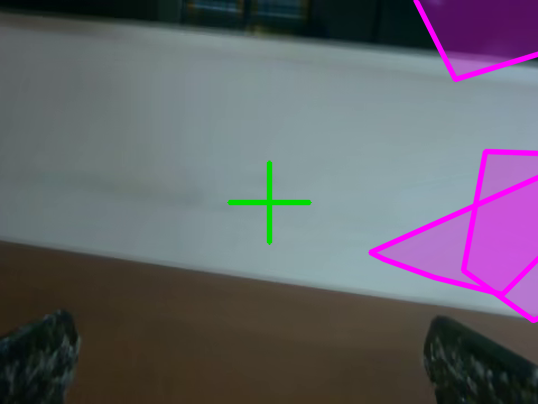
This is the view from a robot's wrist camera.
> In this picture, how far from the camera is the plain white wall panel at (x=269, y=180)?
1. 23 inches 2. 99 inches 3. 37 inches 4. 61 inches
1
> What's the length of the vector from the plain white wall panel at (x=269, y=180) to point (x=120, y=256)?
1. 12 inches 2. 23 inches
1
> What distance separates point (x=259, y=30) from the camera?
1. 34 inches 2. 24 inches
2
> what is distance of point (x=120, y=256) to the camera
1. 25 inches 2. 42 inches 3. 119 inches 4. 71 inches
1
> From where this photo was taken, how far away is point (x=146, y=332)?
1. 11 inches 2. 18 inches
2
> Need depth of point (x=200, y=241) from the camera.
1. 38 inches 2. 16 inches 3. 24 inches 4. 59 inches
3
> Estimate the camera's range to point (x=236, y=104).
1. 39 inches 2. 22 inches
2
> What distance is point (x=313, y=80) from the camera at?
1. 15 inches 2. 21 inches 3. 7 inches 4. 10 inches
2
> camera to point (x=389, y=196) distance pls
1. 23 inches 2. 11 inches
1
